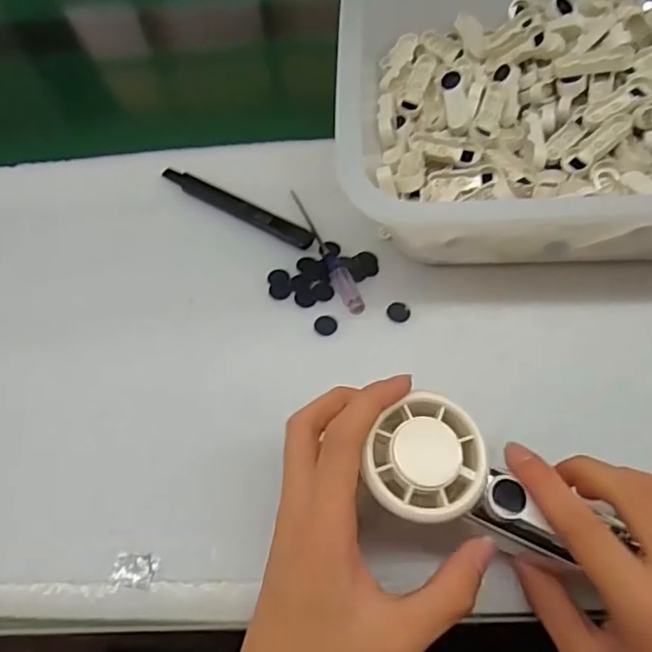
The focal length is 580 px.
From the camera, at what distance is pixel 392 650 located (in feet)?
0.731

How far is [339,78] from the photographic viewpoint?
0.371 m

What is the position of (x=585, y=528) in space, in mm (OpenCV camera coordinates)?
(105, 82, 236)

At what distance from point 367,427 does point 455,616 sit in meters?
0.081

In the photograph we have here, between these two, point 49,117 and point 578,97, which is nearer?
point 578,97

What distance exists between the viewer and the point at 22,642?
688 millimetres

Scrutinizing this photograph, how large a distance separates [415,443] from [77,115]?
957 mm

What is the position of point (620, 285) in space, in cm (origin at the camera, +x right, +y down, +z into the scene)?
(19.3, -2.6, 38.2)

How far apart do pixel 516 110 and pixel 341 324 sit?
20.1 centimetres

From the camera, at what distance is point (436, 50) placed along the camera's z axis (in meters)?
0.455

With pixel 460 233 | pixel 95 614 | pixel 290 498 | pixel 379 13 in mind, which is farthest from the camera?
pixel 379 13

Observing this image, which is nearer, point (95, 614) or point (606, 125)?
point (95, 614)

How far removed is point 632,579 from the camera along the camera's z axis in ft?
0.730

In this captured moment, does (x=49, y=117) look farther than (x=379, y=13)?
Yes

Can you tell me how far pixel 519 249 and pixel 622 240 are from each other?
6.0 cm

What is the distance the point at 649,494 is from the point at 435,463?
8.9 cm

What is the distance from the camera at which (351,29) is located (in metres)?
0.398

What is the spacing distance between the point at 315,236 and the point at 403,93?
12.8cm

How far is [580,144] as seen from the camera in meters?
0.393

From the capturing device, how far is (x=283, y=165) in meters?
0.457

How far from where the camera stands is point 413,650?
224 millimetres

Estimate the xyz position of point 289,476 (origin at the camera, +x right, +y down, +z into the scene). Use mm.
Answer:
(-16, 68, 262)

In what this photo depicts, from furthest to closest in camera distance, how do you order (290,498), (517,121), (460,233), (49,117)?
(49,117) → (517,121) → (460,233) → (290,498)
